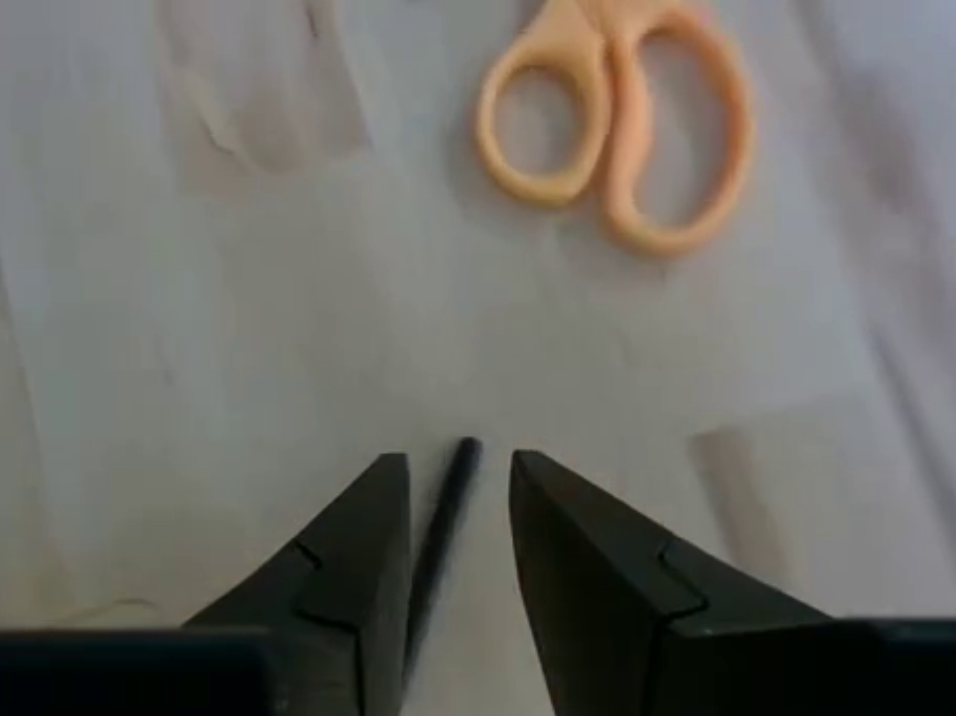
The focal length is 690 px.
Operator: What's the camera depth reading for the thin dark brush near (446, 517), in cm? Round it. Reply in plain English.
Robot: From the lens, the thin dark brush near (446, 517) is about 14 cm away.
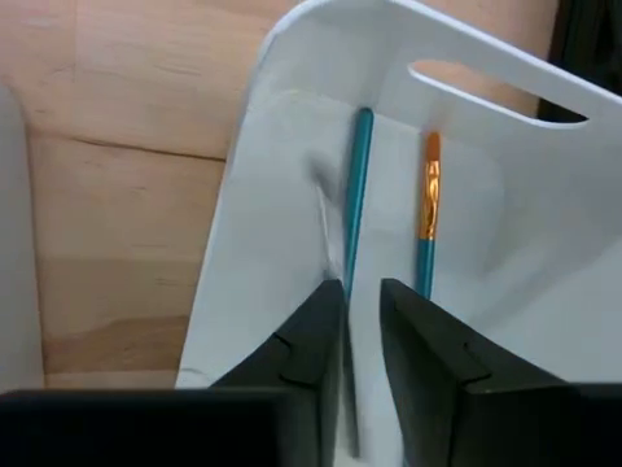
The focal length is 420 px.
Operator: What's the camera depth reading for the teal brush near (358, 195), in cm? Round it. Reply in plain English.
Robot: From the lens, the teal brush near (358, 195) is about 16 cm away.
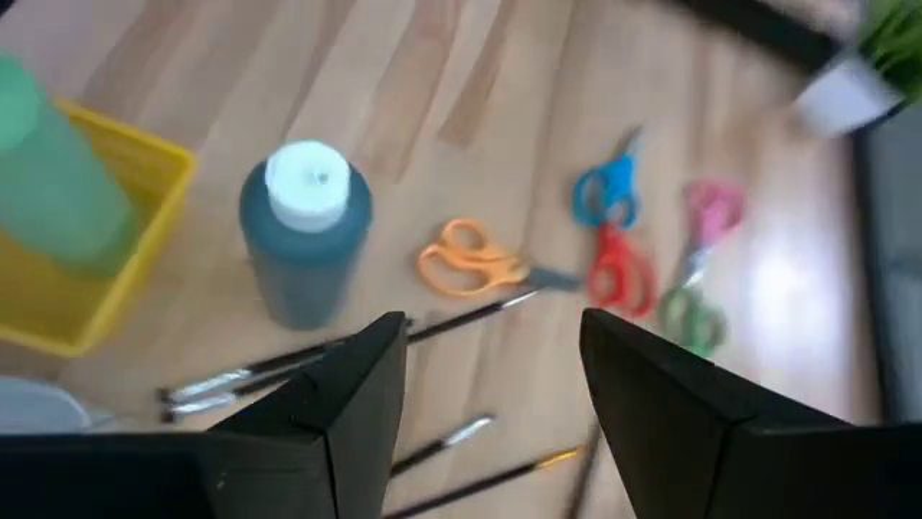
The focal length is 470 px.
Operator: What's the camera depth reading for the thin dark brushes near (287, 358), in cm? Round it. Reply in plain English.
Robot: From the lens, the thin dark brushes near (287, 358) is about 28 cm away.
